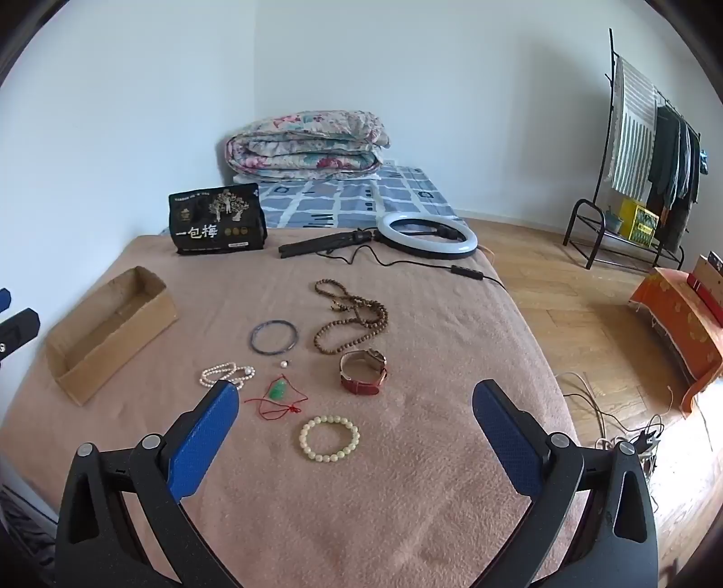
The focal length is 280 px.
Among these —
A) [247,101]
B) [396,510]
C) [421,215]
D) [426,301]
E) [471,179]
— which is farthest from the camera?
[471,179]

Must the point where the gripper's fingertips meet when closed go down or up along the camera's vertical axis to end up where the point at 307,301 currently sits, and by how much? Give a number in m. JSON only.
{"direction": "up", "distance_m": 0.037}

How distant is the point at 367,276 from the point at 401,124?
1.336 meters

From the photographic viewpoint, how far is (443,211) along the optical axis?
0.890m

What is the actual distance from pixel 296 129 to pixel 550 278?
139.5 cm

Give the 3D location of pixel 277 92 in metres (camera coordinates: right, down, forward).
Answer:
(-0.466, -1.240, 1.263)

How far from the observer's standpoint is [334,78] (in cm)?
122.0

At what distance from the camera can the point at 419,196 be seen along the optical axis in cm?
101.0

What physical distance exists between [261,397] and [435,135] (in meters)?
1.669

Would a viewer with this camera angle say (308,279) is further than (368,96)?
No

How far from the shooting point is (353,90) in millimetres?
1267

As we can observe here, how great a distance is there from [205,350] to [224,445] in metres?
0.155

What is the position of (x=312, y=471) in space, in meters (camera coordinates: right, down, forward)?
(-0.043, 0.171, 0.239)

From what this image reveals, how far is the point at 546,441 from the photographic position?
0.062 m

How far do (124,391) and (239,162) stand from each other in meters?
1.117

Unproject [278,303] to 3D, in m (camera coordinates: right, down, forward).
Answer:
(-0.128, 0.004, 0.448)

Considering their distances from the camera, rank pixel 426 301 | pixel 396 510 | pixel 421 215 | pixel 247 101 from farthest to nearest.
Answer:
1. pixel 247 101
2. pixel 421 215
3. pixel 426 301
4. pixel 396 510

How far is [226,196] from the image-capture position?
1.753ft

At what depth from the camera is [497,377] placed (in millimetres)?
331

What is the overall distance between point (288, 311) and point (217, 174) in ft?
3.454

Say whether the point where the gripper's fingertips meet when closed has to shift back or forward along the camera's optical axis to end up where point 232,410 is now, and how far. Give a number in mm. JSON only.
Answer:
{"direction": "back", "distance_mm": 31}

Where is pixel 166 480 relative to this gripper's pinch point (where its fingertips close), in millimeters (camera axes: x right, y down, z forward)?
(-53, 12, -79)

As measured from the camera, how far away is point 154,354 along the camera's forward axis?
1.122ft

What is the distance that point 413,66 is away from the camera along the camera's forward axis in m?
1.152

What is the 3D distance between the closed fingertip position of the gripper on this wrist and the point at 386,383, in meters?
0.215

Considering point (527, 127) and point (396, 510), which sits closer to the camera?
point (396, 510)

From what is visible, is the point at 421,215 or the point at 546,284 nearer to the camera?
the point at 421,215
